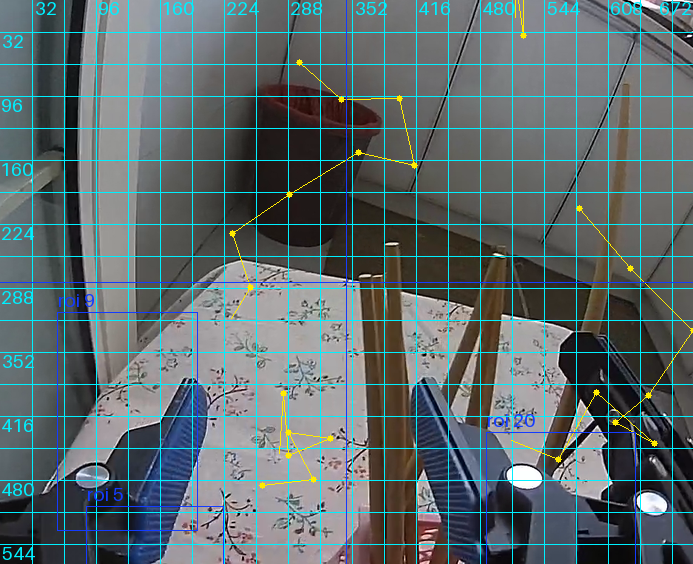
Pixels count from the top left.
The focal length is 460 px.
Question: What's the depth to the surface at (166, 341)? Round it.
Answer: 36cm

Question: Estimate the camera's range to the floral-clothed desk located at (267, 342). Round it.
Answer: 40cm

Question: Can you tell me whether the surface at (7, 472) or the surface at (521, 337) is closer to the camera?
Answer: the surface at (7, 472)

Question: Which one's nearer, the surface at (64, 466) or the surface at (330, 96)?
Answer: the surface at (64, 466)

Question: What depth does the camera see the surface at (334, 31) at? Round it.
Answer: 96cm

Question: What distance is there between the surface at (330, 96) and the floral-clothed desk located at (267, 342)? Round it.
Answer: 77cm

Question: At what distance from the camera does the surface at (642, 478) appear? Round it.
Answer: 9cm

